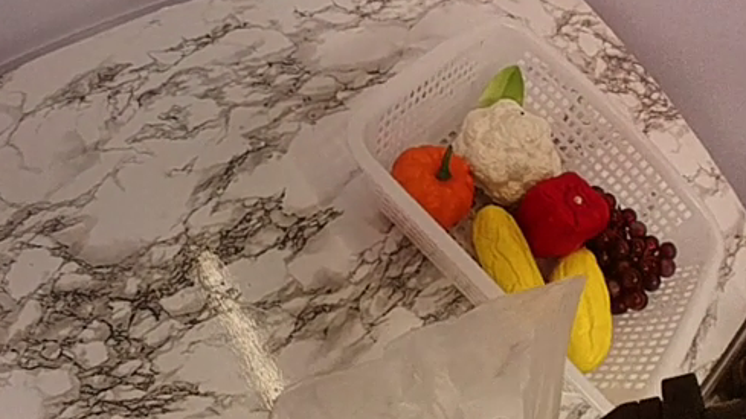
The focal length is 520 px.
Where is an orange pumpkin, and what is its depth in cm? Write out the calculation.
Position in the image: (434, 175)
Edges: (409, 149), (469, 209)
Span in pixels = √((469 − 409)² + (209 − 149)²) = 85 px
Actual span ≈ 7.7 cm
Depth = focal length × actual span ÷ span in pixels = 520 × 7.7 ÷ 85 = 47.1 cm
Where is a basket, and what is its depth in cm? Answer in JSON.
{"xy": [423, 104], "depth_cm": 47.3}
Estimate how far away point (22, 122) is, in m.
0.484
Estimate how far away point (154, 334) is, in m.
0.412
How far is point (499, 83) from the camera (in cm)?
50.2
